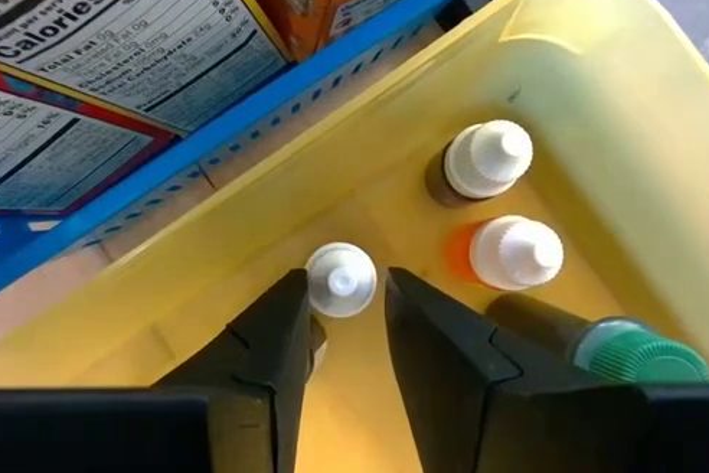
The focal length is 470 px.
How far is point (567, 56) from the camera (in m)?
0.096
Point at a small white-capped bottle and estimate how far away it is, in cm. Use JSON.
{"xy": [339, 277], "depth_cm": 10.5}
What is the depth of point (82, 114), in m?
0.097
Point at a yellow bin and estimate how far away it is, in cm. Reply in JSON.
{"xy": [603, 71], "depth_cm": 9.3}
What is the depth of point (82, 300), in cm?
8.4
